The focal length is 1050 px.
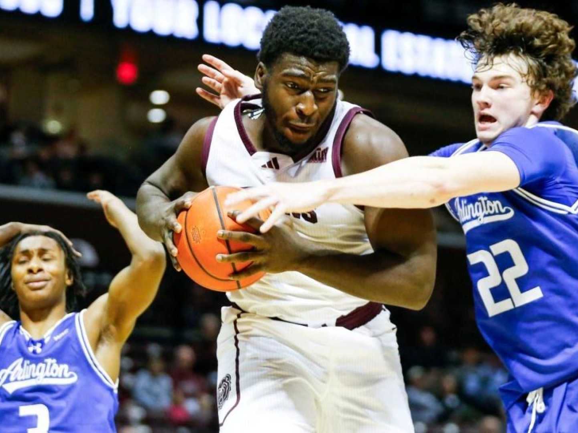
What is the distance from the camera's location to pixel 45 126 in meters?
18.7

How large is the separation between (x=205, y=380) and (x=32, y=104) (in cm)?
945

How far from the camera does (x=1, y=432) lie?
4711 mm

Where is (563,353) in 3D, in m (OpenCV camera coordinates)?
(0.88, 0.44, 3.36)

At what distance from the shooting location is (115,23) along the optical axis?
41.2 feet

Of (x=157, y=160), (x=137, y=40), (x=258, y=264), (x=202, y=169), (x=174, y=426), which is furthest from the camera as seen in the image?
(x=157, y=160)

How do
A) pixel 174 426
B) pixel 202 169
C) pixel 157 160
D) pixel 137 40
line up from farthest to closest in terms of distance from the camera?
pixel 157 160
pixel 137 40
pixel 174 426
pixel 202 169

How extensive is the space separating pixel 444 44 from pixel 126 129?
21.9 feet

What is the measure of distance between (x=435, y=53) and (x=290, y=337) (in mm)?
11432

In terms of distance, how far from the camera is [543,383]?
3.40 meters

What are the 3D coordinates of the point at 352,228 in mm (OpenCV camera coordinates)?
(220, 43, 3667)

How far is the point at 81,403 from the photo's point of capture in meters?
4.80

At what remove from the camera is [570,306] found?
11.0 ft

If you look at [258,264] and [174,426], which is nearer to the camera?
[258,264]

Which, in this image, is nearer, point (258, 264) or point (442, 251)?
point (258, 264)

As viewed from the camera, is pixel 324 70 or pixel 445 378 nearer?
pixel 324 70

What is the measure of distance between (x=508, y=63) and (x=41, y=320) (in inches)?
105

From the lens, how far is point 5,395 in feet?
15.7

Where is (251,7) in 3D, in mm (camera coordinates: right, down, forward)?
(-475, -2624, 13167)

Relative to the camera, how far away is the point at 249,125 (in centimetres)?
375

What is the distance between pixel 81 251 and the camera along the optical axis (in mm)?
13132

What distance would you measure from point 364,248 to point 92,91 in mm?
15715

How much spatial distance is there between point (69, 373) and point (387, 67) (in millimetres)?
10060
